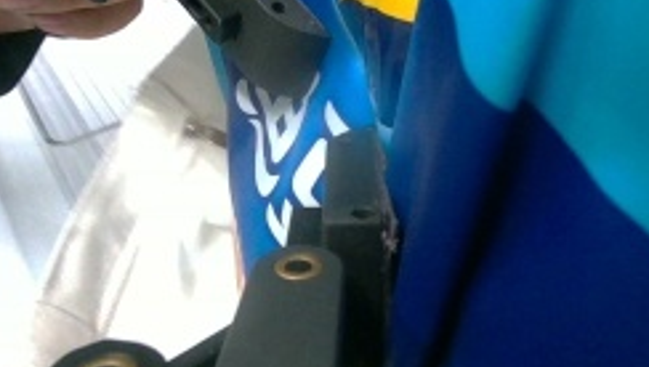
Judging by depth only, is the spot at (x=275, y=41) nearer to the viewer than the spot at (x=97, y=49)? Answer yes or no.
Yes
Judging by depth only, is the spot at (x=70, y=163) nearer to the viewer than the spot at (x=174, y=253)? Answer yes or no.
No
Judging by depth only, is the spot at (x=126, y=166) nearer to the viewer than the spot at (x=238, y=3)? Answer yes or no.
No
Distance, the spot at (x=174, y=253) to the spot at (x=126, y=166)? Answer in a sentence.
The 3D distance between the spot at (x=174, y=253) and the spot at (x=126, y=166) comes to 4.4cm.
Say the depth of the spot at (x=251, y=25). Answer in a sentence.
The depth of the spot at (x=251, y=25) is 12.2cm.
